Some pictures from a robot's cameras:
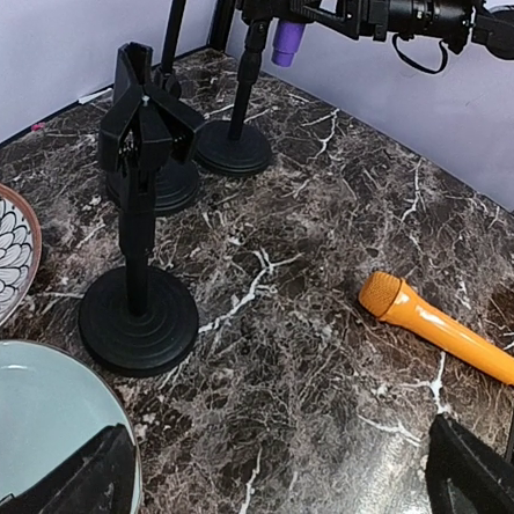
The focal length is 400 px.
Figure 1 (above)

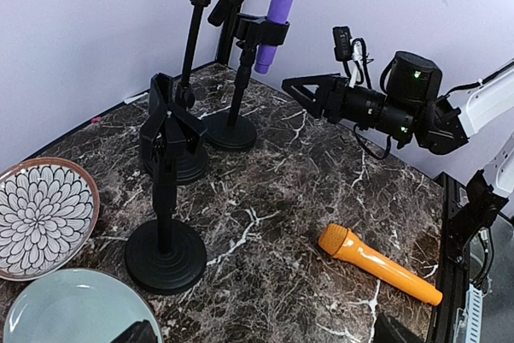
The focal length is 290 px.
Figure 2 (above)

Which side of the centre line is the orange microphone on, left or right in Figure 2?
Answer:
Right
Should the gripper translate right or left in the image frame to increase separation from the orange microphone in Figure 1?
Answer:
Left
